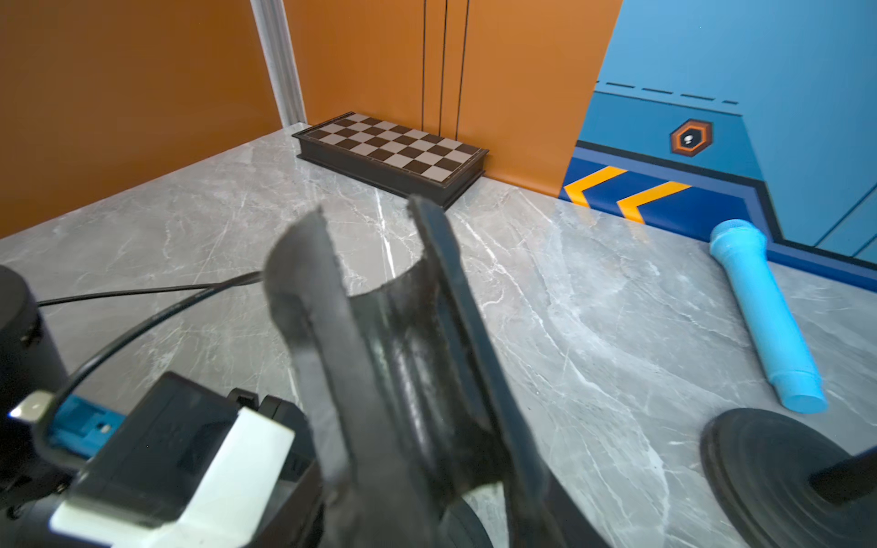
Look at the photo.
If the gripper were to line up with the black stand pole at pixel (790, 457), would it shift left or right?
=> right
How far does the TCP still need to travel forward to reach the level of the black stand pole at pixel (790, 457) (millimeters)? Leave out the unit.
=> 78
